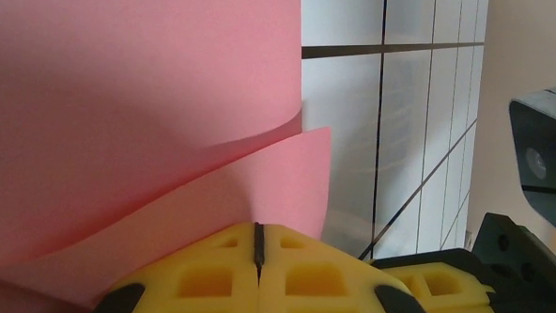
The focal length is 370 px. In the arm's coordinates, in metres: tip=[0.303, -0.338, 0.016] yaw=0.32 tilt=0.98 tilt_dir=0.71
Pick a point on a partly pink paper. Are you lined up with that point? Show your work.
Partly pink paper: at (279, 184)
Going straight down, the gripper lands at: (235, 234)
Gap right in the picture: about 0.021 m
Gap up in the picture: about 0.008 m
Picture right, in the arm's axes = (cos(yaw), sin(yaw)) = (cos(0.32), sin(0.32)) = (0.949, 0.315)
Picture up, in the arm's axes = (-sin(yaw), cos(yaw)) = (-0.315, 0.949)
Move = gap right * picture right + gap up * picture up = 0.021 * (0.949, 0.315) + 0.008 * (-0.315, 0.949) = (0.017, 0.014) m
New position = tip + move = (0.303, -0.338) + (0.017, 0.014) = (0.320, -0.324) m
Length of the move = sqrt(0.017^2 + 0.014^2) = 0.022 m
Lined up (within 0.02 m)? 0.022 >= 0.02, so no
